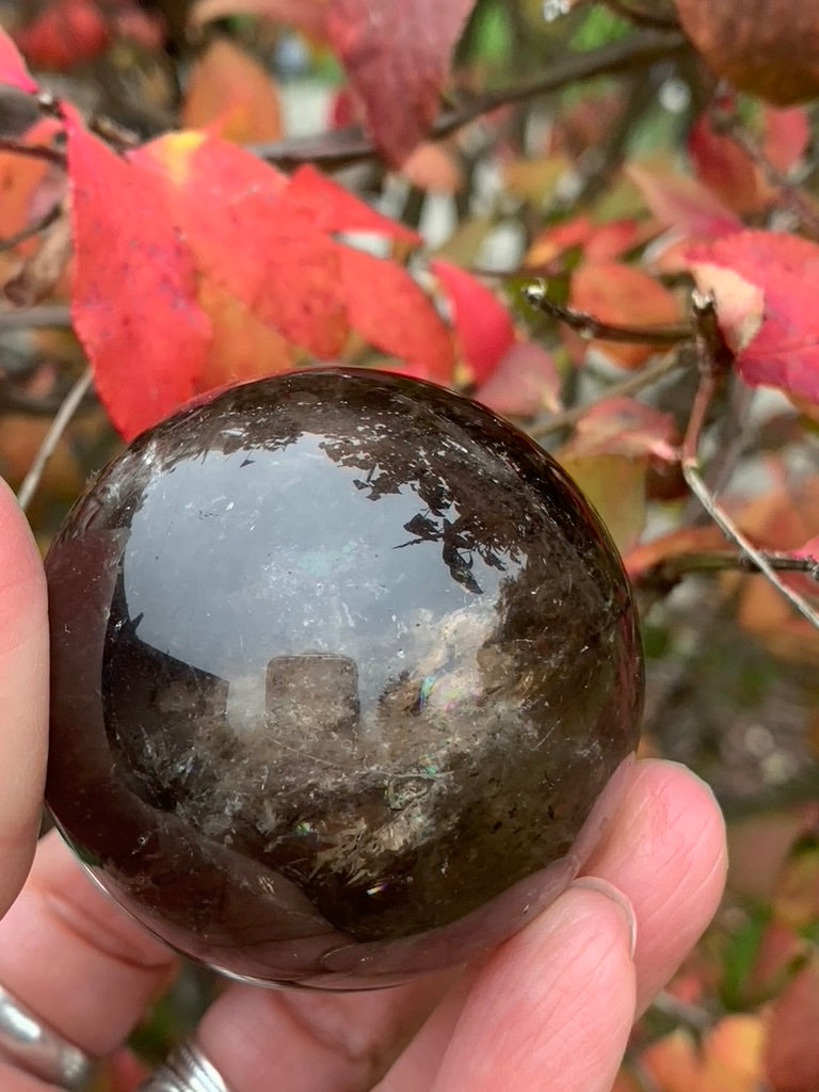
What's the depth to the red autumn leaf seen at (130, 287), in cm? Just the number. 17.6
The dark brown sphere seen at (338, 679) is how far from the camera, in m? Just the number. 0.153
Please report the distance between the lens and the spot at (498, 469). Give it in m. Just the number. 0.163
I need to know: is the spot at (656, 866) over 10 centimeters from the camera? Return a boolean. True
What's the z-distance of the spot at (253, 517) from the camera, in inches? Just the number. 6.2
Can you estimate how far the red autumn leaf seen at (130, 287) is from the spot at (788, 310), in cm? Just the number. 7.4
